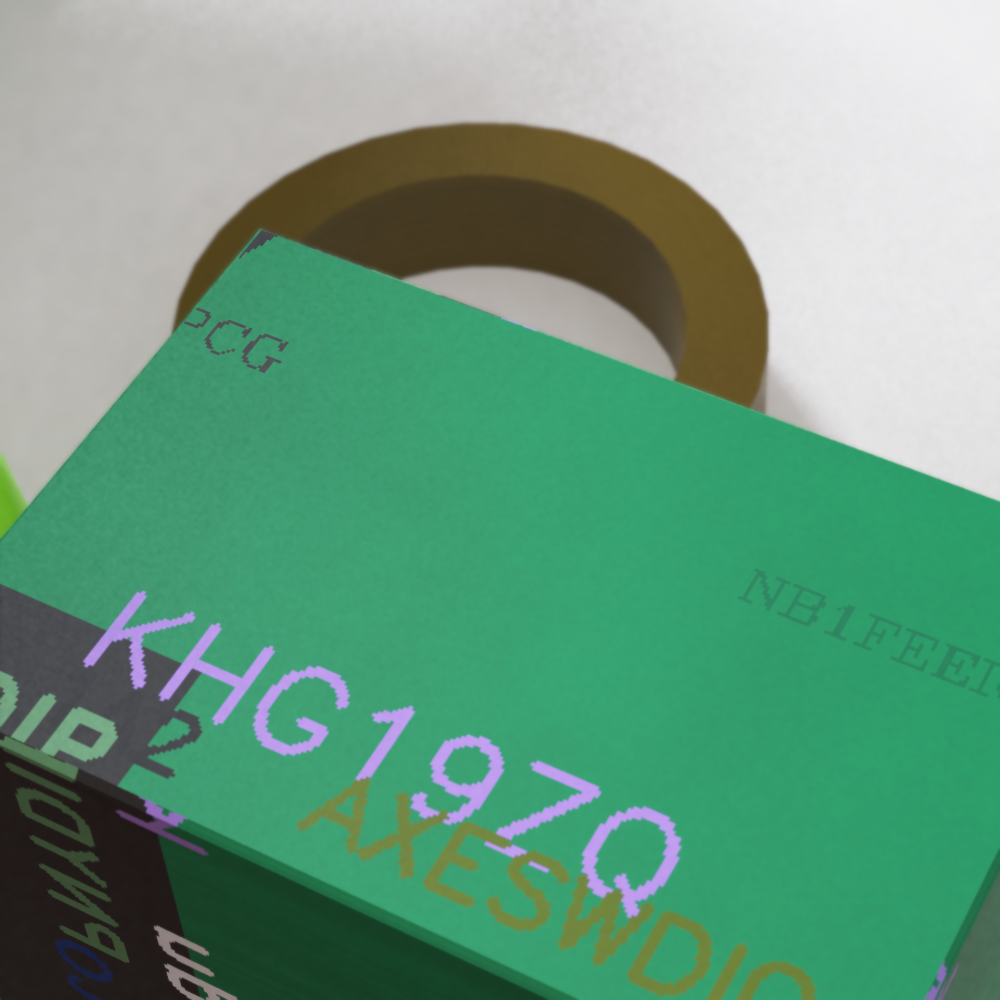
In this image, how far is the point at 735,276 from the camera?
1.520 feet

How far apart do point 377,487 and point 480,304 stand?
23.9 centimetres

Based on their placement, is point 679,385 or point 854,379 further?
point 854,379

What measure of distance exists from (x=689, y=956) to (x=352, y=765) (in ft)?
0.118

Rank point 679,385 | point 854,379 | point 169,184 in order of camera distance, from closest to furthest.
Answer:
1. point 679,385
2. point 854,379
3. point 169,184

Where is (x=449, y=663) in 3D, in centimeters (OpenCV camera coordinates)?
(-0.5, 1.5, 24.5)

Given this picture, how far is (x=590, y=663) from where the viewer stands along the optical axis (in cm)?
24.4

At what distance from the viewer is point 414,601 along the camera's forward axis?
250mm

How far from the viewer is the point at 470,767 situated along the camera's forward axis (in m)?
0.237

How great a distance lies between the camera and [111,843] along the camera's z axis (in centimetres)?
24.5

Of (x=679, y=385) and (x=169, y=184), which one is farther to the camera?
(x=169, y=184)

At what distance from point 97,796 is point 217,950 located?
2.2 cm

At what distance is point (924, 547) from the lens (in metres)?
0.251

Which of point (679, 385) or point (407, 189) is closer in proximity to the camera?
point (679, 385)

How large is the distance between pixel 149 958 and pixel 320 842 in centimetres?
3.7

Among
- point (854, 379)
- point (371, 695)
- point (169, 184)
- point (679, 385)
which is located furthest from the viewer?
point (169, 184)

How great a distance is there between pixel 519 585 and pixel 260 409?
35 mm

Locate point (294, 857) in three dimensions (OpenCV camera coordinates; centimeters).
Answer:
(-1.8, 3.2, 23.2)

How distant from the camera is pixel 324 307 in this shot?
275 mm

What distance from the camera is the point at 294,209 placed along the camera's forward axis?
1.571 ft

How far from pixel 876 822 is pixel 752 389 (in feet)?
0.721

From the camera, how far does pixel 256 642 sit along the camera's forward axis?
0.811 feet

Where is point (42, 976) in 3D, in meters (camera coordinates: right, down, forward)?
(-0.049, 0.051, 0.280)
